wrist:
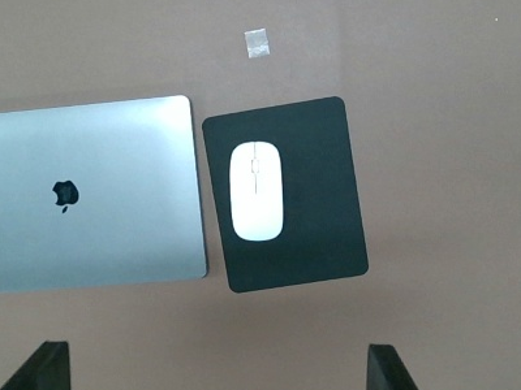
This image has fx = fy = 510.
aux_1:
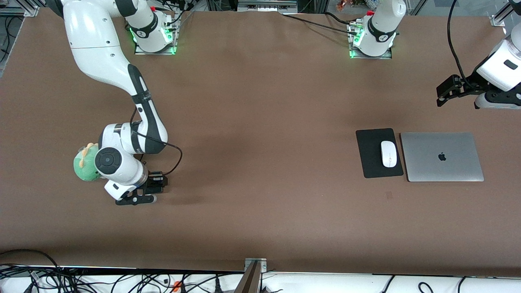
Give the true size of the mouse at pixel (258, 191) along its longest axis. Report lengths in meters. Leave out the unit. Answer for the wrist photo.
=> 0.11
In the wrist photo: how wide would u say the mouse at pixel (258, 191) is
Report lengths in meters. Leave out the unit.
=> 0.06
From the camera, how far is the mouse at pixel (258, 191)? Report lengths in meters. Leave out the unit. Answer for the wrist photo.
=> 0.57
